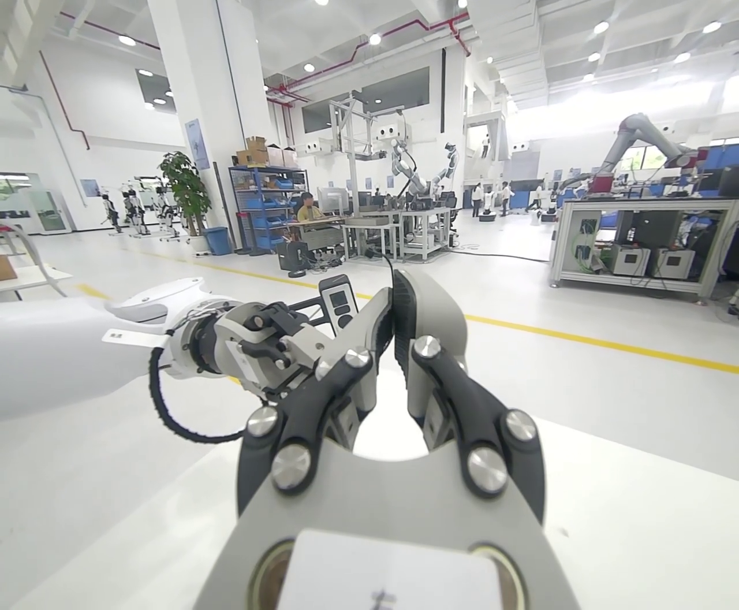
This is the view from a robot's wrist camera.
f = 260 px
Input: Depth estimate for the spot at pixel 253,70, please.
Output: 4.230m
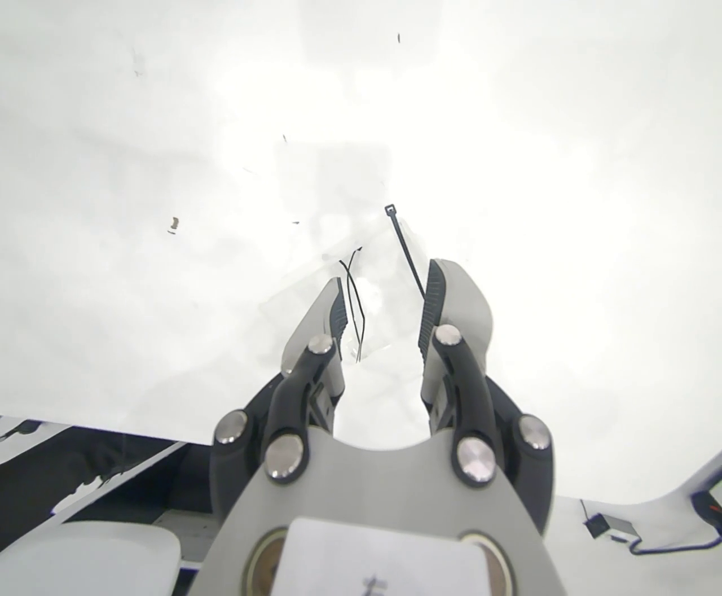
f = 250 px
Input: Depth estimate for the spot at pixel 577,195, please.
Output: 0.159m
